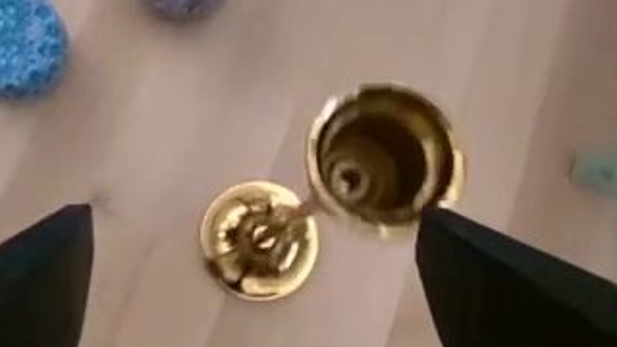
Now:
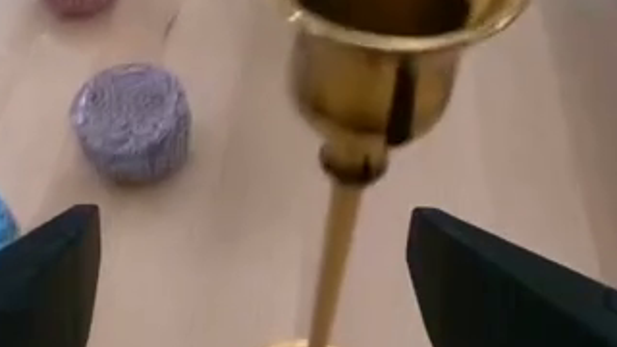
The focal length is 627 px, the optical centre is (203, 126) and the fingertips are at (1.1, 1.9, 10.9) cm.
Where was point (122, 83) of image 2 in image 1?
out of view
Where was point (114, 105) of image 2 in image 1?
out of view
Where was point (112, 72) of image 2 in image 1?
out of view
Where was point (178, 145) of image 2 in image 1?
out of view
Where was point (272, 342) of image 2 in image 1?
[254, 178]
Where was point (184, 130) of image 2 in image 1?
out of view
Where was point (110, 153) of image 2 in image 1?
out of view
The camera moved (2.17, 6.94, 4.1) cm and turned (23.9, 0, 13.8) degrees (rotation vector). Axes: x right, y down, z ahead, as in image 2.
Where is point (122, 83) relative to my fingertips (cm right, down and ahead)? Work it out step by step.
Same point in image 1: out of view, so can't triangulate
Depth ≈ 33.9 cm
Right of the camera = (x − centre x) × depth ÷ focal length = (122 − 203) × 33.9 ÷ 627 = -4.4 cm
Down from the camera = (y − centre y) × depth ÷ focal length = (83 − 126) × 33.9 ÷ 627 = -2.3 cm
Offset = (right, down, depth) − fingertips = (-4.4, -2.3, 33.9) − (1.1, 1.9, 10.9) = (-5.5, -4.2, 23.0) cm
If I closed now, would that point be between the fingertips? no
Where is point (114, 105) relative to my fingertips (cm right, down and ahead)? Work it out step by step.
Same point in image 1: out of view, so can't triangulate
Depth ≈ 33.0 cm
Right of the camera = (x − centre x) × depth ÷ focal length = (114 − 203) × 33.0 ÷ 627 = -4.7 cm
Down from the camera = (y − centre y) × depth ÷ focal length = (105 − 126) × 33.0 ÷ 627 = -1.1 cm
Offset = (right, down, depth) − fingertips = (-4.7, -1.1, 33.0) − (1.1, 1.9, 10.9) = (-5.8, -3.0, 22.1) cm
If I closed now, would that point be between the fingertips? no
